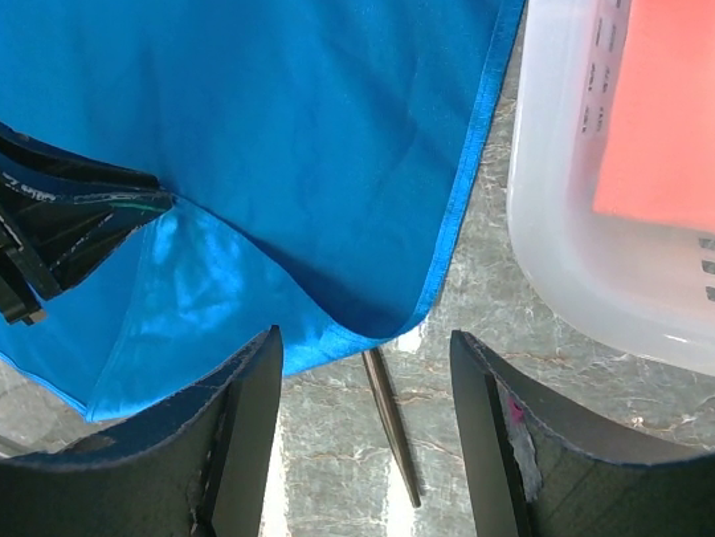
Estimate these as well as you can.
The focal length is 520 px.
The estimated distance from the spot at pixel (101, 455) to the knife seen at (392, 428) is 23.8 centimeters.
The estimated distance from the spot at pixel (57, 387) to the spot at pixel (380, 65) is 38.0 centimeters.
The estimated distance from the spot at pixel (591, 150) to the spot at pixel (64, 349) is 42.4 centimeters.
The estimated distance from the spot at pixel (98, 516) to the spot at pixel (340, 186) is 22.6 centimeters.
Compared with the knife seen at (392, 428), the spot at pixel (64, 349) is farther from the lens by 12.9 centimeters.
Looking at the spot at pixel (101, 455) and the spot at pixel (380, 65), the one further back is the spot at pixel (380, 65).
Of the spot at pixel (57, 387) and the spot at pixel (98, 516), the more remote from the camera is the spot at pixel (57, 387).
